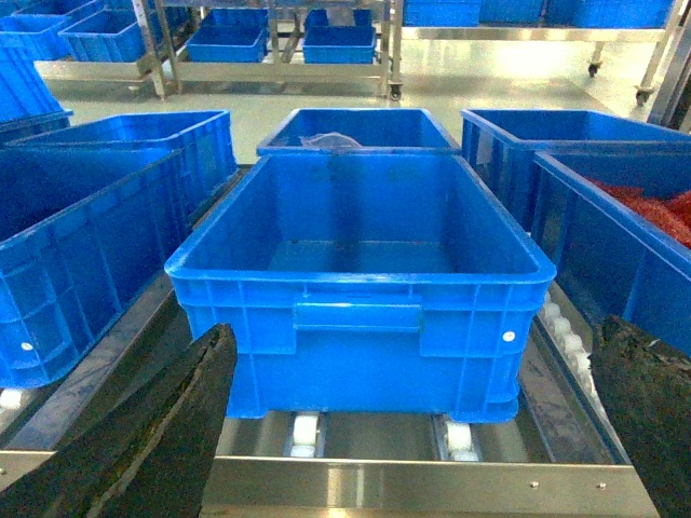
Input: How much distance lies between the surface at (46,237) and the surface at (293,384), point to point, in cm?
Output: 29.8
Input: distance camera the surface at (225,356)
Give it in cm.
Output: 9.5
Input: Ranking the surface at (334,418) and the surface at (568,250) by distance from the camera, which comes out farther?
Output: surface at (568,250)
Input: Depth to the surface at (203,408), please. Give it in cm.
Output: 8.3
